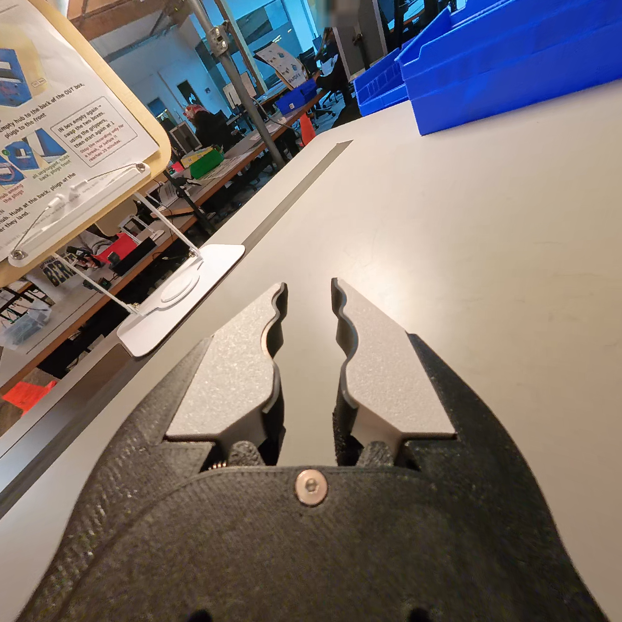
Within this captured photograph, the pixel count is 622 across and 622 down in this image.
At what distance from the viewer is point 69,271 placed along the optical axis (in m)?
1.626

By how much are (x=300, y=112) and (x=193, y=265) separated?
6.675ft

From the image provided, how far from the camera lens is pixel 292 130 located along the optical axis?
82.39 inches

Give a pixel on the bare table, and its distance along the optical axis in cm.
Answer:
(454, 269), 20.9 cm

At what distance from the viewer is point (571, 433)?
0.391 ft

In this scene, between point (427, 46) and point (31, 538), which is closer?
point (31, 538)

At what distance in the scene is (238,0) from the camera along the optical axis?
196.61 inches

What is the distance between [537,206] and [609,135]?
10.0cm

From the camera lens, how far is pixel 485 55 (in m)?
0.295

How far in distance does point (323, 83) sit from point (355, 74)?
2.367 ft

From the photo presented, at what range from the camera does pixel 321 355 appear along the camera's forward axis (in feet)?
0.706

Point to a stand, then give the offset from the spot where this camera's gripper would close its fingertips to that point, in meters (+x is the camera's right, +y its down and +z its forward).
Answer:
(181, 296), offset (-0.199, -0.007, 0.250)

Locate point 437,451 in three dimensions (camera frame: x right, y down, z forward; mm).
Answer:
(29, 32, 60)

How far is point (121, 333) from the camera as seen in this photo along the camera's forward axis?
42.8 cm

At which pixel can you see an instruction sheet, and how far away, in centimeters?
(50, 134), 33.5 centimeters

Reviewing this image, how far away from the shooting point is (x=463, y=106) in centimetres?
34.4

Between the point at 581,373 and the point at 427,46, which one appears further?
the point at 427,46

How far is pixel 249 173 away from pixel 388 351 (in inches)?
82.12

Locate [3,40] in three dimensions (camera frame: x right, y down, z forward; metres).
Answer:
(-0.361, -0.318, 0.306)

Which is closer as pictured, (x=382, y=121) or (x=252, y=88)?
(x=382, y=121)
